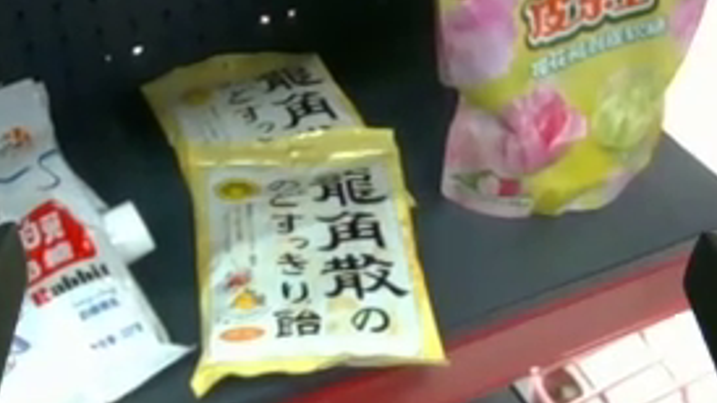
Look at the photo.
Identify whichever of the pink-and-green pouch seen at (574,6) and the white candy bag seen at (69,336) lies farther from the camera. the pink-and-green pouch
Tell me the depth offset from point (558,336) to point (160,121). 8.0 centimeters
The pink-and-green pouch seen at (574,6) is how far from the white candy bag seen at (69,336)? 32.6 centimeters
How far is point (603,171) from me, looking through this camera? 54.9 centimeters
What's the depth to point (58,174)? 48.4 centimeters
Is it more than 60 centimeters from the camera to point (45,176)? no
